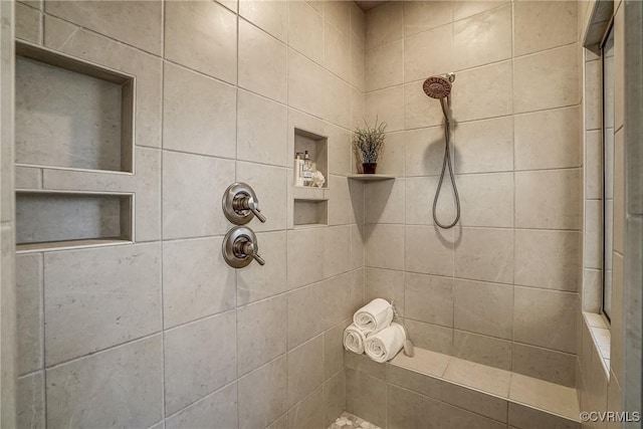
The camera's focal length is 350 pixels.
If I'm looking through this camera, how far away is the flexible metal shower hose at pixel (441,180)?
1.88 meters

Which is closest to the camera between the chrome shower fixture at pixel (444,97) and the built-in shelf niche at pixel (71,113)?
The built-in shelf niche

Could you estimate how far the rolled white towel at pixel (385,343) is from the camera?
1.83 meters

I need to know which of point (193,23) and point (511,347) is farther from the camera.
Point (511,347)

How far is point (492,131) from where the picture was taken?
1.76 meters

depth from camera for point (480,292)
1.81 meters

